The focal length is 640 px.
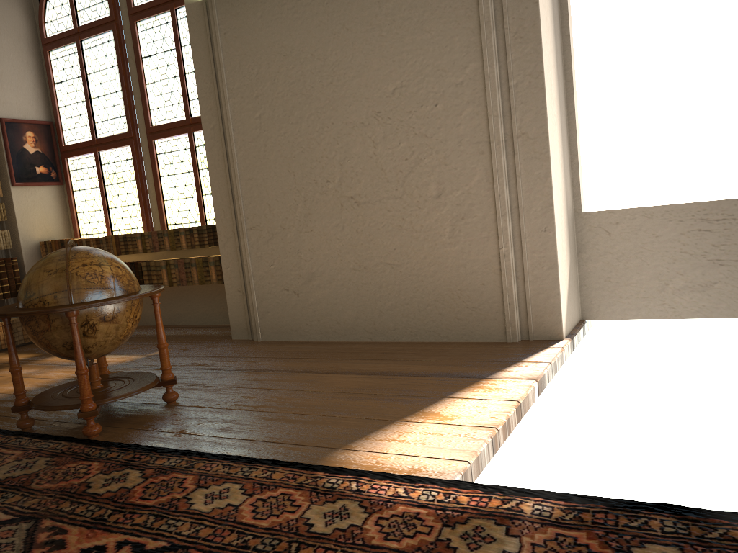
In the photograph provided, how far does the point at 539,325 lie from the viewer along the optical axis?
611 cm

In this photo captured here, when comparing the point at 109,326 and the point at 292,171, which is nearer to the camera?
the point at 109,326

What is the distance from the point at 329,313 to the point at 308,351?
0.54 meters

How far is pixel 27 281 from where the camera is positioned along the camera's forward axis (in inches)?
188

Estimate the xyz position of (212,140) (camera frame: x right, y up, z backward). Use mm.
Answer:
(-1861, 1765, -7586)

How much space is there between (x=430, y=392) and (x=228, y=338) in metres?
3.88

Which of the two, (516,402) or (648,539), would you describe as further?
(516,402)

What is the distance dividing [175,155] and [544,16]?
5456 millimetres

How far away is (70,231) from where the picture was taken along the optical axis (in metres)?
10.3

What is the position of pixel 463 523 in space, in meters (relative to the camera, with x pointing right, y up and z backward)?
(0.41, -1.03, -2.80)

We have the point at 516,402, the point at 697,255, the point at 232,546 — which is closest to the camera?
the point at 232,546

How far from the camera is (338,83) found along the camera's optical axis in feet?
21.6

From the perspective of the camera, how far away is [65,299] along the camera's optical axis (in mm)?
4652

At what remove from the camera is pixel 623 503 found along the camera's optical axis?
2.82m

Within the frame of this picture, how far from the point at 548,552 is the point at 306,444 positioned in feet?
6.19

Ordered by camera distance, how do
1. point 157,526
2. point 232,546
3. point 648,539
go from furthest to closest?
point 157,526, point 232,546, point 648,539

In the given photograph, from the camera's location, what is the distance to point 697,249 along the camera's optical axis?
619 centimetres

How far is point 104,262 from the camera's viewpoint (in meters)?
4.90

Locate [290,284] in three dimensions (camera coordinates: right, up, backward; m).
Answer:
(-0.90, 0.06, -7.29)

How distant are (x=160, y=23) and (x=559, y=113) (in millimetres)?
5721

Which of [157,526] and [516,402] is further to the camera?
[516,402]

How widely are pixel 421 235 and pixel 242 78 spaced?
2.75 metres

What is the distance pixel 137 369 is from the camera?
6809 millimetres
